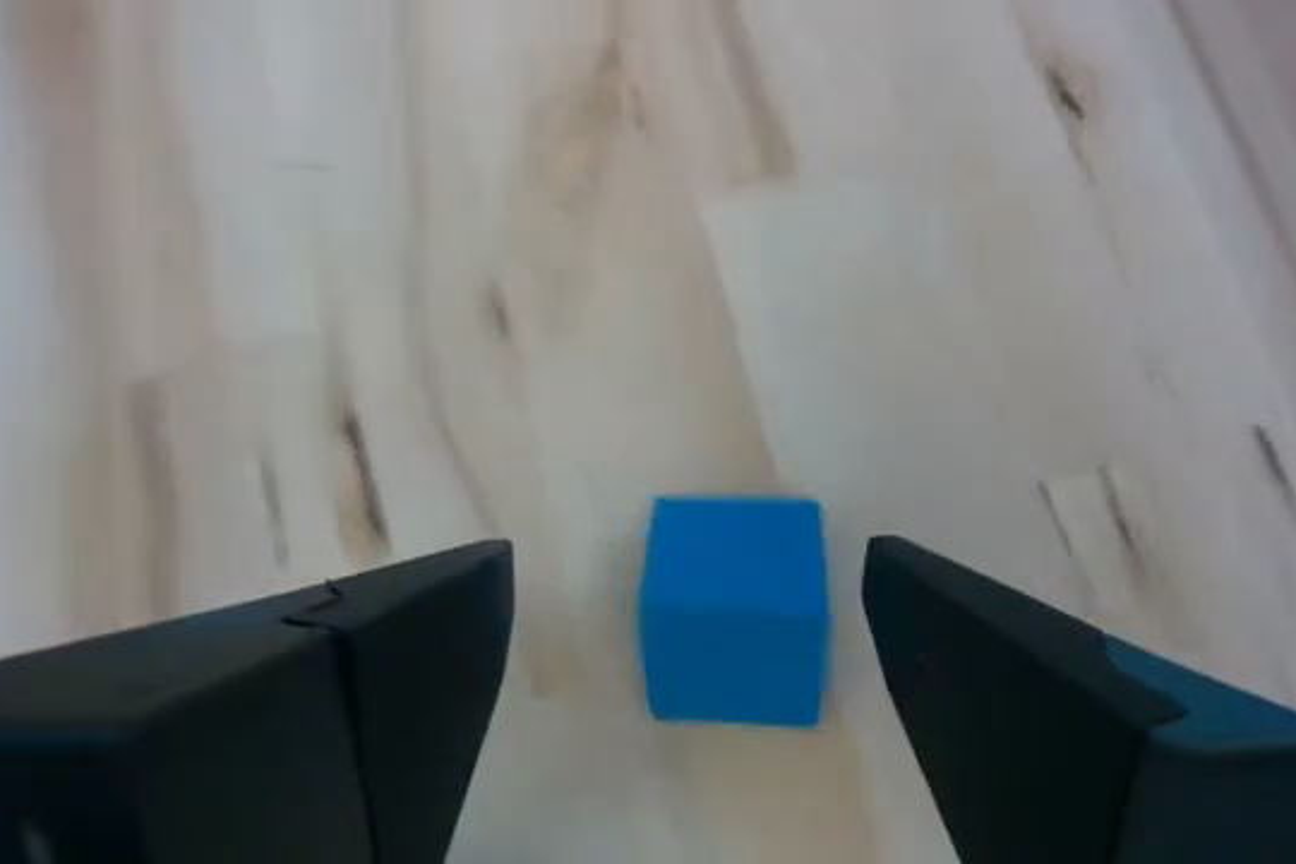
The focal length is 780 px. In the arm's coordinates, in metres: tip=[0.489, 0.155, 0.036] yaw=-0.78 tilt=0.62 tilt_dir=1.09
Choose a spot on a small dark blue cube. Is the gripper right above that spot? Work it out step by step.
Small dark blue cube: pixel (733, 608)
Going straight down, the gripper lands at: (698, 580)
Gap right in the picture: about 0.006 m
Gap up in the picture: about -0.004 m
Picture right, in the arm's axes = (cos(yaw), sin(yaw)) = (cos(-0.78), sin(-0.78)) = (0.711, -0.703)
Picture up, in the arm's axes = (-sin(yaw), cos(yaw)) = (0.703, 0.711)
Move = gap right * picture right + gap up * picture up = 0.006 * (0.711, -0.703) + (-0.004) * (0.703, 0.711) = (0.001, -0.007) m
Goal = tip + move = (0.489, 0.155) + (0.001, -0.007) = (0.490, 0.148) m
Distance to move = sqrt(0.001^2 + (-0.007)^2) = 0.007 m
Lined up (within 0.02 m)? 0.007 < 0.02, so yes
